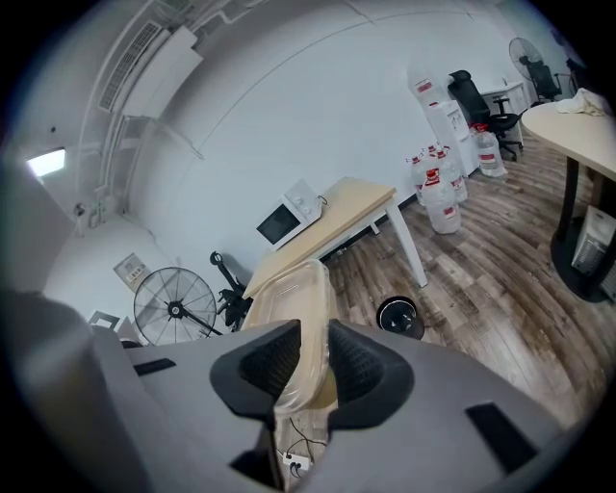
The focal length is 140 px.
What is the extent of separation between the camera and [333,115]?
49.52 inches

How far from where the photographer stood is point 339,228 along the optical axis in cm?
66.7

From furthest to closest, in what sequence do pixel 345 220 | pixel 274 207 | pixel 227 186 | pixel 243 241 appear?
pixel 243 241 → pixel 227 186 → pixel 274 207 → pixel 345 220

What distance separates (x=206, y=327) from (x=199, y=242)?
1.380 meters

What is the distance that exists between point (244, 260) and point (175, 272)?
105.4cm

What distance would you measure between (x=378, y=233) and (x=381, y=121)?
133.6 centimetres

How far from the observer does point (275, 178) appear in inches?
63.47

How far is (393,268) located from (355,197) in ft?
2.791

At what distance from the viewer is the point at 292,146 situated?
1.439 metres

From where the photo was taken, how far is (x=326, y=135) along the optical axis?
1.368m

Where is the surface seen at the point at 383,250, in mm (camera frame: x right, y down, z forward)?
(802, 18, 1523)

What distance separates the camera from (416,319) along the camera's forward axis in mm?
640

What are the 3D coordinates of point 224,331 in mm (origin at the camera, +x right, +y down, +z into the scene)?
(-1600, 1542, 2324)

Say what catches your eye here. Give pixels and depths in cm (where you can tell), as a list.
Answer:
- container (295, 298)
- bin (397, 316): 86.5 cm

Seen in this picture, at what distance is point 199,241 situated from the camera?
203.7 centimetres

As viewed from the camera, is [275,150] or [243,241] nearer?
[275,150]

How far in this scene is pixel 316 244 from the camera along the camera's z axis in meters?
0.711

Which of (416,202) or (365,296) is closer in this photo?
(365,296)
